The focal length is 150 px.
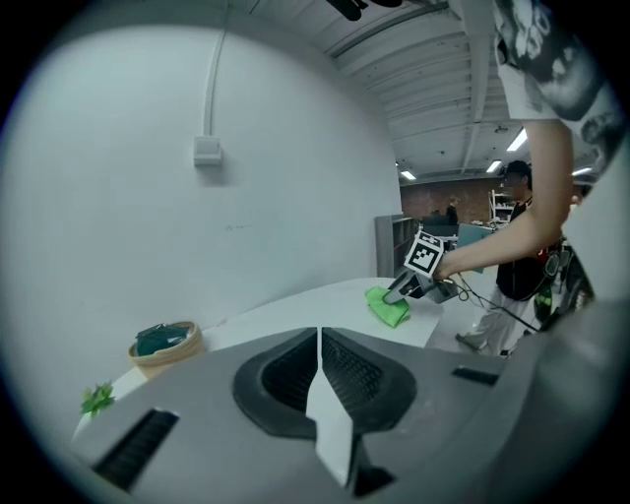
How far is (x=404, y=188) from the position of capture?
4.325 m

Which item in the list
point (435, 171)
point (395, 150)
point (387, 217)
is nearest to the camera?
point (387, 217)

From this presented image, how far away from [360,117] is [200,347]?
1.763 m

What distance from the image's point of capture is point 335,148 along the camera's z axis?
80.6 centimetres

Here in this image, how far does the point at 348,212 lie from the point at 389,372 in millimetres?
941

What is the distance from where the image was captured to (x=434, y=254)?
0.268m

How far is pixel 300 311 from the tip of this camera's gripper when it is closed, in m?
0.420

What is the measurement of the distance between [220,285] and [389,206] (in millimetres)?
1549

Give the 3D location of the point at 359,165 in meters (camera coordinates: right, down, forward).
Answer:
(0.325, -0.648, 0.995)

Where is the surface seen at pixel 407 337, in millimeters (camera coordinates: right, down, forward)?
(226, 212, 307)

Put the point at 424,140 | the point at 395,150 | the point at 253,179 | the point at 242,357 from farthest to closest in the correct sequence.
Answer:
the point at 395,150
the point at 424,140
the point at 253,179
the point at 242,357

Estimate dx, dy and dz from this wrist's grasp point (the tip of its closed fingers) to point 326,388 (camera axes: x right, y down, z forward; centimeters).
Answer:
(1.1, 20.5, 11.3)

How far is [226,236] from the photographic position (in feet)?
1.513

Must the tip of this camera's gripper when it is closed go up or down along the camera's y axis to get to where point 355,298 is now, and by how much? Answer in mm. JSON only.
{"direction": "down", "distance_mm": 122}

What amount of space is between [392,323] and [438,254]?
21.3cm

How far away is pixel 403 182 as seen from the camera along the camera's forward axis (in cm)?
409.0

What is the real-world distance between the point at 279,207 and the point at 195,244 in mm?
342

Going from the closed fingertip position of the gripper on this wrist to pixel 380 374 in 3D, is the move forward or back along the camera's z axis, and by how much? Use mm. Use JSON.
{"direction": "back", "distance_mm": 61}

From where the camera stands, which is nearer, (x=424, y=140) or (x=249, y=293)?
(x=249, y=293)

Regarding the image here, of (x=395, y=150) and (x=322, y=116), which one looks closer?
(x=322, y=116)

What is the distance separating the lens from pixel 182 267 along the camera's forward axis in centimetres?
36.8

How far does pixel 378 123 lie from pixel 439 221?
259.0 cm

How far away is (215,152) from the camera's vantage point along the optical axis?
0.367m

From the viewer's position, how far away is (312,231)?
2.368ft

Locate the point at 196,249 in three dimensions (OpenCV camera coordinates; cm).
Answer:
(-37.9, -0.9, 39.6)

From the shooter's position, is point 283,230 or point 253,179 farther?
point 283,230

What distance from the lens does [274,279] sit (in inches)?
23.36
